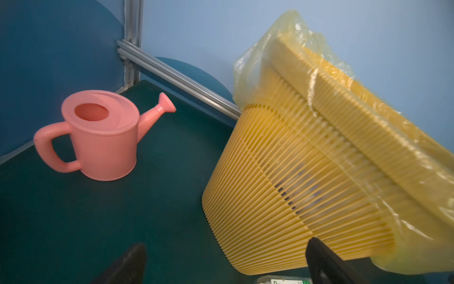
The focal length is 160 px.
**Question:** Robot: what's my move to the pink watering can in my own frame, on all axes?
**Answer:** Left 168 millimetres, up 22 millimetres, forward 164 millimetres

